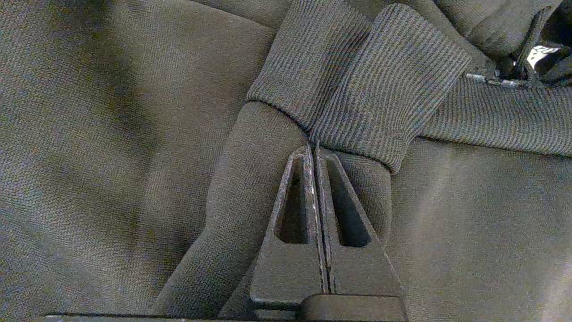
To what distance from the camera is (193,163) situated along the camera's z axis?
132mm

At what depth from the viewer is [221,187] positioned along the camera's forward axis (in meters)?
0.12

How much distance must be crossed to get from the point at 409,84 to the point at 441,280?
0.09 meters

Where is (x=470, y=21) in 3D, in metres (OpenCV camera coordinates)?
(0.100, -0.078, 0.157)

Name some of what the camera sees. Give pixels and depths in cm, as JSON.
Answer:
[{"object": "ribbed cuff", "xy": [357, 80], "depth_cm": 12.1}, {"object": "metal zipper", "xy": [491, 80], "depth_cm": 15.9}]

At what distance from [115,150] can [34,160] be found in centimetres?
2.6

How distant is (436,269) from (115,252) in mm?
142

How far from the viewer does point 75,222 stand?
109 mm

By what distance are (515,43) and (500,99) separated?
0.04m

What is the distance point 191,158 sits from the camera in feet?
0.43

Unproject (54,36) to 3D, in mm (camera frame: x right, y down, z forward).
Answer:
(-87, -49, 108)

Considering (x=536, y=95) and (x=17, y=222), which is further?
(x=536, y=95)

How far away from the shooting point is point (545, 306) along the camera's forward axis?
0.456 ft

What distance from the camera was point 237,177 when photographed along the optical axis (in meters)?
0.12

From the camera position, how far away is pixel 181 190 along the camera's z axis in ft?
0.42

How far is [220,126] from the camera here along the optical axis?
0.447ft
